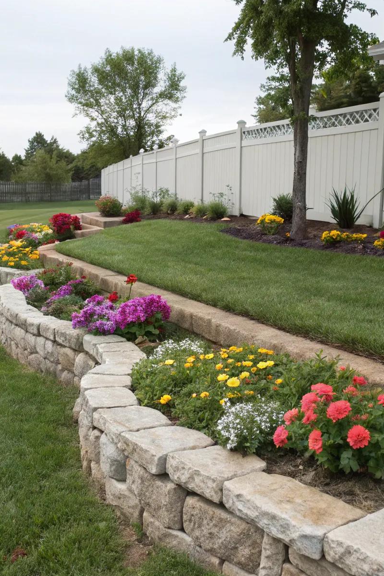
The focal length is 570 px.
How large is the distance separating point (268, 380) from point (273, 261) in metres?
3.46

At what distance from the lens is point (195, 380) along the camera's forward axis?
11.0 feet

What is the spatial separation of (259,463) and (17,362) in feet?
11.8

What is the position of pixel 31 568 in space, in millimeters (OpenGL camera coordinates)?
(-679, -1186, -2388)

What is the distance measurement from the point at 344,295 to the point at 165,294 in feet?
5.39

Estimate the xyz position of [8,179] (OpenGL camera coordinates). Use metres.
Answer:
(-17.53, 10.30, -55.68)

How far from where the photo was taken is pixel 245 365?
11.0ft

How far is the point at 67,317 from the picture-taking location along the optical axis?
18.1 feet

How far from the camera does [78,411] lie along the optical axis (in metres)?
3.92

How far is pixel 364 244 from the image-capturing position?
7.02m

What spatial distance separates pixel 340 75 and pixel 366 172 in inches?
66.0

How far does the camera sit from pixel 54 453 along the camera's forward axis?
137 inches

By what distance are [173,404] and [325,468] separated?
1.10 m

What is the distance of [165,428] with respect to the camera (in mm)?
2884

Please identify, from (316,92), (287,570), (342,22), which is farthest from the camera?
(316,92)

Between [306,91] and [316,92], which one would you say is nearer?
[306,91]

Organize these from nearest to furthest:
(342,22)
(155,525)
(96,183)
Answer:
(155,525) → (342,22) → (96,183)

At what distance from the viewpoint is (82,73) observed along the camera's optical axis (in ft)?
127

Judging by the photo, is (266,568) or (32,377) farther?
(32,377)

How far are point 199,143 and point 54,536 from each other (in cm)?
1112

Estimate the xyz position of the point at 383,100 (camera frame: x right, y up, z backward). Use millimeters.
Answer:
(2572, 2518, -7815)

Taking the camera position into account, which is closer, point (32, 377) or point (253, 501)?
point (253, 501)

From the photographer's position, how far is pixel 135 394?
3.43 meters
